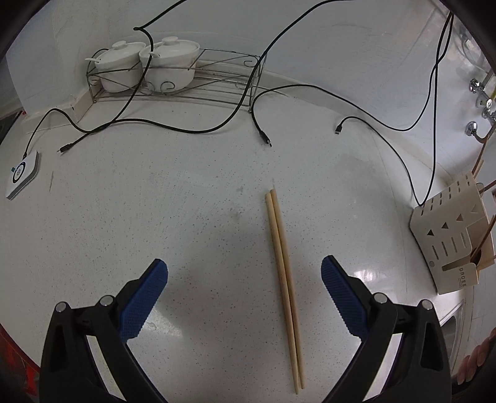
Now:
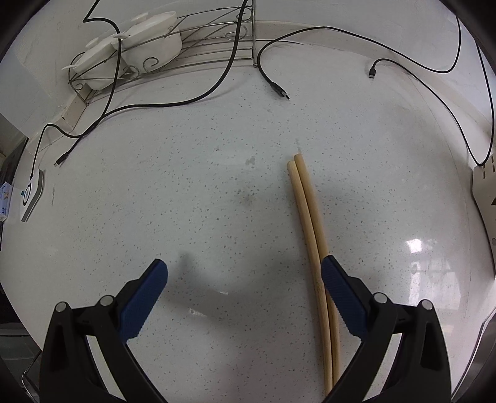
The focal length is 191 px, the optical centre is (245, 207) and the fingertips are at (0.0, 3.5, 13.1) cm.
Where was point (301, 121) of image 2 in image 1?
[277, 165]
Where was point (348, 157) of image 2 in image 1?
[306, 194]
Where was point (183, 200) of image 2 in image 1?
[188, 209]
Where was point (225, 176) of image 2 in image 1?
[221, 197]
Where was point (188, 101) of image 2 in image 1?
[194, 131]
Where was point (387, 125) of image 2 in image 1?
[341, 172]
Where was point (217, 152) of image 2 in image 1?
[216, 178]
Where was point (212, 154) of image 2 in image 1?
[212, 179]
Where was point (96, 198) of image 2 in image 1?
[105, 195]
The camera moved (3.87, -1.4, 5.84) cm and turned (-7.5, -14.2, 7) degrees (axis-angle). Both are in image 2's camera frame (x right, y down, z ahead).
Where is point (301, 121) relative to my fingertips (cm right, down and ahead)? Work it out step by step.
In image 1: (277, 165)
Lens distortion: too large to triangulate
Depth by eye ≈ 16.2 cm
Right of the camera ≈ 5.3 cm
Down from the camera ≈ -8.1 cm
From the fingertips = (right, down, depth) - fingertips = (5.3, -8.1, 16.2) - (0.0, 3.5, 13.1) = (5.3, -11.6, 3.1) cm
Between the fingers? no
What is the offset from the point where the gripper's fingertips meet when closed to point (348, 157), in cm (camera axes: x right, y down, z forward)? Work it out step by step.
In image 1: (306, 194)
Lens distortion: too large to triangulate
Depth by eye ≈ 14.8 cm
Right of the camera ≈ 9.2 cm
Down from the camera ≈ -4.5 cm
From the fingertips = (right, down, depth) - fingertips = (9.2, -4.5, 14.8) - (0.0, 3.5, 13.1) = (9.2, -8.0, 1.7) cm
Between the fingers? no
